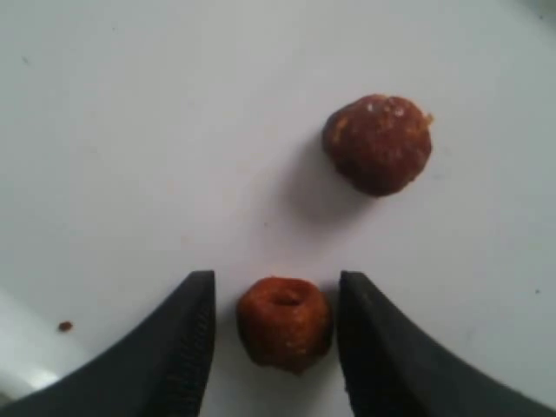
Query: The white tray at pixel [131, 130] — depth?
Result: 12.6 centimetres
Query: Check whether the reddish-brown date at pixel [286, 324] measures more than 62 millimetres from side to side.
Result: no
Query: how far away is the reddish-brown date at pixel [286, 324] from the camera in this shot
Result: 10.8 centimetres
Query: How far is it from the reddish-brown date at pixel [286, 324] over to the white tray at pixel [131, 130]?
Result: 7.1 centimetres
